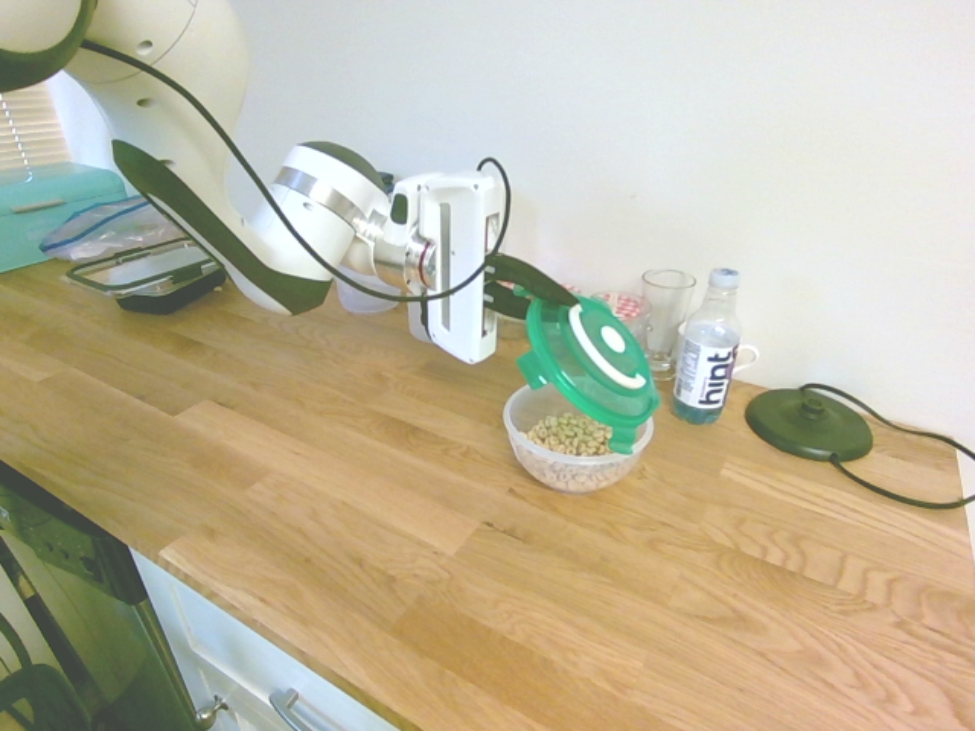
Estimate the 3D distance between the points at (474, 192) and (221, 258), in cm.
23.1
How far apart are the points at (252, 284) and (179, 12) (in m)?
0.237
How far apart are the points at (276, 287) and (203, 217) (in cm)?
11.0
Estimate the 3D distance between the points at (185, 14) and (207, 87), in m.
0.043
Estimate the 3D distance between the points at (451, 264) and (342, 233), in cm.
11.3
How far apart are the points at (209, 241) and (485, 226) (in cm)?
24.6
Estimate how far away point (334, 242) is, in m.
0.583
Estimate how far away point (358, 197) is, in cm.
58.7
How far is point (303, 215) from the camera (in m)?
0.562
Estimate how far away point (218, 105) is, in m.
0.399
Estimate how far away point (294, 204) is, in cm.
56.1
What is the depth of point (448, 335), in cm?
64.8
